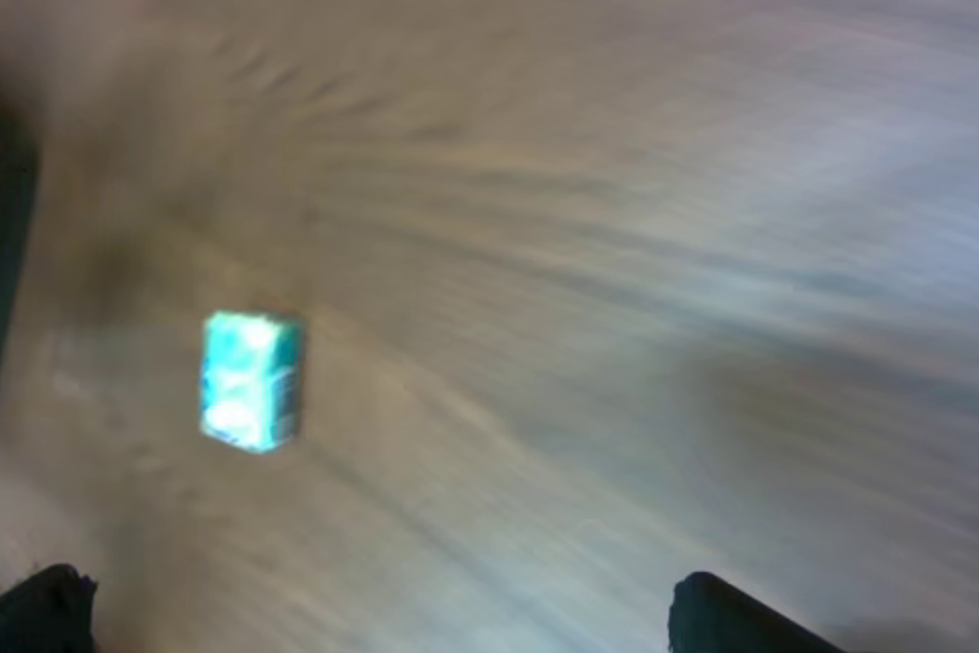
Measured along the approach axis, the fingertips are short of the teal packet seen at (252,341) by 271 millimeters.
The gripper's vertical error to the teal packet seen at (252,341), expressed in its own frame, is 73 millimeters down.
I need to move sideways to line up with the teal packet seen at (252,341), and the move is 84 millimeters to the left.
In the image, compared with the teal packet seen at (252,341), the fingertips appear lower.
